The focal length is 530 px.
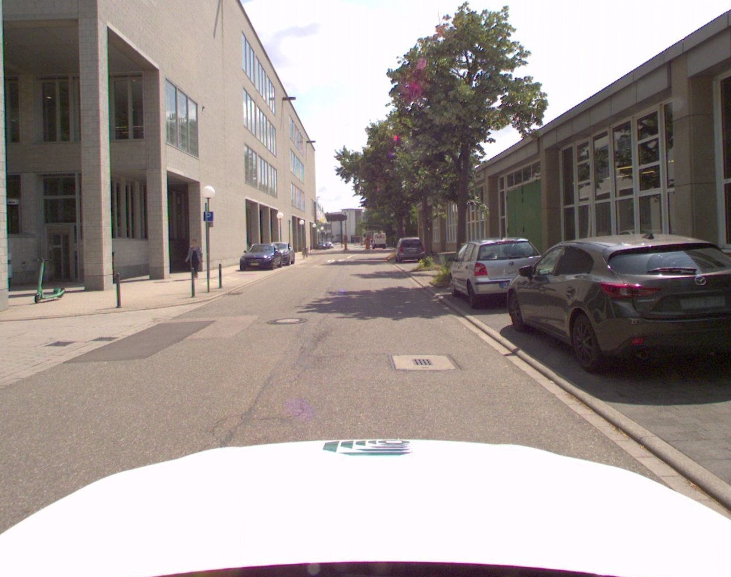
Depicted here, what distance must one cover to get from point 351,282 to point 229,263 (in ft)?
55.2

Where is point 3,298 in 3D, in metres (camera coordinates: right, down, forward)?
(-8.54, 0.20, 12.54)

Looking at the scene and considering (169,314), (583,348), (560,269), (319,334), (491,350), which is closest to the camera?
(583,348)

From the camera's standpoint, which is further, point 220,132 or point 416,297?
point 220,132

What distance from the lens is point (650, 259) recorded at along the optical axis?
6.84 meters

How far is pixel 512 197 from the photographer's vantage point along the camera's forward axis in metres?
22.9

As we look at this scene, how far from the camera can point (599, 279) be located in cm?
562

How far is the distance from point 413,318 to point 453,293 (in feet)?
12.4

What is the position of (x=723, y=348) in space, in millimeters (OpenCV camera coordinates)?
(3637, 588, 5566)

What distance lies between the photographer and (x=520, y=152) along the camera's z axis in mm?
19460

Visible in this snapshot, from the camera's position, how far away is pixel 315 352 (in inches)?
299

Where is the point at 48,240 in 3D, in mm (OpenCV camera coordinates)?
(-13980, -2109, 23246)

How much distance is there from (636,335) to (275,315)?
298 inches

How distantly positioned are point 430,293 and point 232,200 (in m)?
23.1

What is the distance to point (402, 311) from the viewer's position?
11714 millimetres

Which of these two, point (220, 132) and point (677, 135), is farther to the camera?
point (220, 132)

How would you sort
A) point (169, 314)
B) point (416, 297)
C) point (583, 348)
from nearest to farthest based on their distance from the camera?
point (583, 348)
point (169, 314)
point (416, 297)

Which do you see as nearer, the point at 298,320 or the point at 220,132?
the point at 298,320

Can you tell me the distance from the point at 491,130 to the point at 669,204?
5.97 m

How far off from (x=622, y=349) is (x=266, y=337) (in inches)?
208

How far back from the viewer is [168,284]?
20.1m

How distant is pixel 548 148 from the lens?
17.1 m

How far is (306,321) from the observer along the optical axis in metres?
10.4
